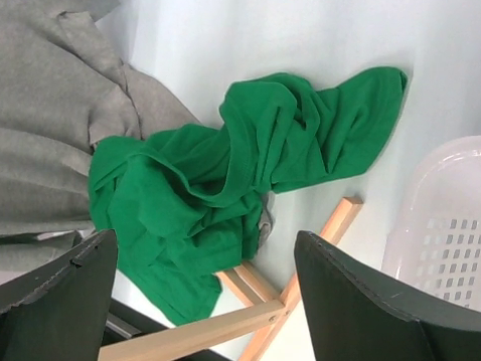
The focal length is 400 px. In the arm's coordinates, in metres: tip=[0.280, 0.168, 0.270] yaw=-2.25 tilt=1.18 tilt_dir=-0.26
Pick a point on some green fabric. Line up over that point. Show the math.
Green fabric: pixel (178, 192)
Going straight down, the gripper lands at: (422, 234)
Offset right in the picture ≈ -0.179 m
Offset up in the picture ≈ 0.042 m
Picture right, in the arm's axes = (cos(yaw), sin(yaw)) = (cos(-2.25), sin(-2.25)) = (-0.628, -0.778)
Picture up, in the arm's axes = (-sin(yaw), cos(yaw)) = (0.778, -0.628)
Move = offset right × picture right + offset up × picture up = -0.179 × (-0.628, -0.778) + 0.042 × (0.778, -0.628) = (0.145, 0.113) m
New position = tip + move = (0.280, 0.168) + (0.145, 0.113) = (0.425, 0.281) m
Length of the move = √(0.145² + 0.113²) = 0.184 m
Lined up already (within 0.02 m)? 0.184 ≥ 0.02, so no
